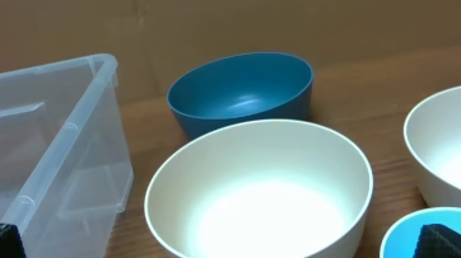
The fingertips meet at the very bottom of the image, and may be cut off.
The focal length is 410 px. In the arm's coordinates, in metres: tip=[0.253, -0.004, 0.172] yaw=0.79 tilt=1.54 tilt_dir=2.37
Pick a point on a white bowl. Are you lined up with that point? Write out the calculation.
White bowl: pixel (254, 207)
Where the gripper would land if lowered straight down: below the picture
Error right in the picture ≈ -0.002 m
Error up in the picture ≈ 0.219 m
Picture right, in the arm's axes = (cos(yaw), sin(yaw)) = (cos(0.79), sin(0.79)) = (0.704, 0.710)
Picture up, in the arm's axes = (-sin(yaw), cos(yaw)) = (-0.710, 0.704)
Move = error right × picture right + error up × picture up = -0.002 × (0.704, 0.710) + 0.219 × (-0.710, 0.704) = (-0.157, 0.153) m
Target = tip + move = (0.253, -0.004) + (-0.157, 0.153) = (0.096, 0.149) m
Distance to move = √((-0.157)² + 0.153²) = 0.219 m
Lined up (within 0.02 m)? 0.219 ≥ 0.02, so no
